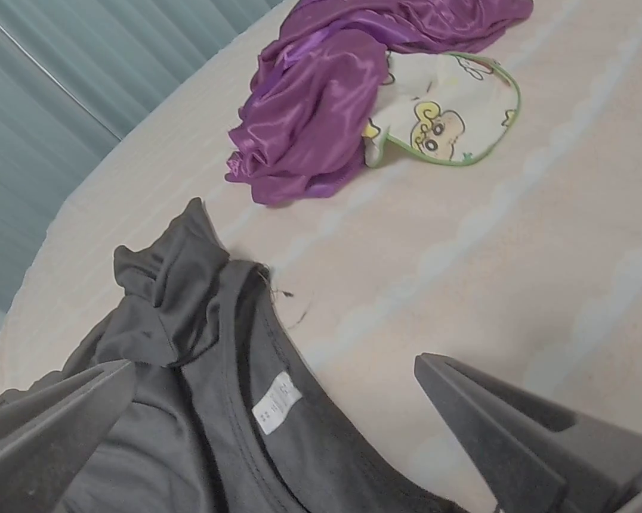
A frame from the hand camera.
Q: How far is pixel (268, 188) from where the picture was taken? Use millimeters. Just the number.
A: 238
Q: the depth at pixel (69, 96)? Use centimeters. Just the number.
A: 100
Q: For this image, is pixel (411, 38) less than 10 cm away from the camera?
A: no
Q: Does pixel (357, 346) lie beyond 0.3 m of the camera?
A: no
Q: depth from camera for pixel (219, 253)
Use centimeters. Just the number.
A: 21
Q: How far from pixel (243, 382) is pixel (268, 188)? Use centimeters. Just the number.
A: 14
